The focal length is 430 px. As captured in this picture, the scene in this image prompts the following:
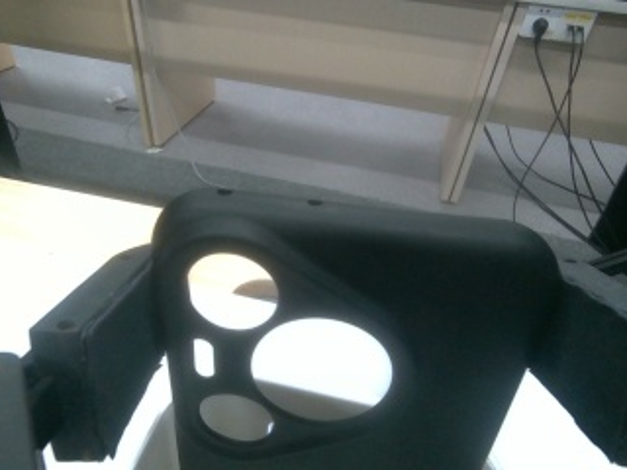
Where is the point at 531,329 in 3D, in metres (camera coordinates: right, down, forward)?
(0.041, 0.018, 0.081)

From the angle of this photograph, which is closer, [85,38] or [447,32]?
[447,32]

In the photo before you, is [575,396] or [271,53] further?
[271,53]

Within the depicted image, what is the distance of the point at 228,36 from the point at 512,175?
1210 millimetres

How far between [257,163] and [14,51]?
71.29 inches

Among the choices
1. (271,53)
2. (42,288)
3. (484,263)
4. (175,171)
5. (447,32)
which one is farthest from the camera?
(175,171)

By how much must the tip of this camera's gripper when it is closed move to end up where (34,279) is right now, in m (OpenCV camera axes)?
(-0.197, 0.024, 0.172)

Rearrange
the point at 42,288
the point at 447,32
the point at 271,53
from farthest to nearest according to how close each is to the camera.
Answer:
the point at 271,53 > the point at 447,32 > the point at 42,288

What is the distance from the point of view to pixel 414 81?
4.545 feet

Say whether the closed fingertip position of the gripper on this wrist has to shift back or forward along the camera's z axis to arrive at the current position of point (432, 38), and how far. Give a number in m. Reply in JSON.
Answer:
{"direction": "forward", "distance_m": 1.175}

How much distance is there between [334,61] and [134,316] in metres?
1.435

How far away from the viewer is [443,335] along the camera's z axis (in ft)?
0.265

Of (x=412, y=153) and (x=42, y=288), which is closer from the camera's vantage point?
(x=42, y=288)

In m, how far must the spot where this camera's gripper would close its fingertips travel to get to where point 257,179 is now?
1.513

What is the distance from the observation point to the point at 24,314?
261mm

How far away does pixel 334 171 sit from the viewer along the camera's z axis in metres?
1.688

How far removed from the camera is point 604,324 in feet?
0.235

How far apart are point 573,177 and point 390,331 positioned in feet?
5.647

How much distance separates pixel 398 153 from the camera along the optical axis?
1848 mm

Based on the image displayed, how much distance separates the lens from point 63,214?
1.191ft

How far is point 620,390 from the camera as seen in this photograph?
6.9 cm

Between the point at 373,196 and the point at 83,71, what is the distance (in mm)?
1766

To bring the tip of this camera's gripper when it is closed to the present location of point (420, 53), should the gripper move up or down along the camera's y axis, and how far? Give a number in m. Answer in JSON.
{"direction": "up", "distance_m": 0.568}

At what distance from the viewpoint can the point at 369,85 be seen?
1419 mm

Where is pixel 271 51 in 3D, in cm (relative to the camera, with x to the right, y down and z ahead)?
(-13.9, -60.4, 139.8)

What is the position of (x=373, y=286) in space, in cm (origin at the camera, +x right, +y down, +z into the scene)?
(1.1, 0.9, 7.8)

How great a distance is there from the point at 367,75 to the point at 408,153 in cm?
54.3
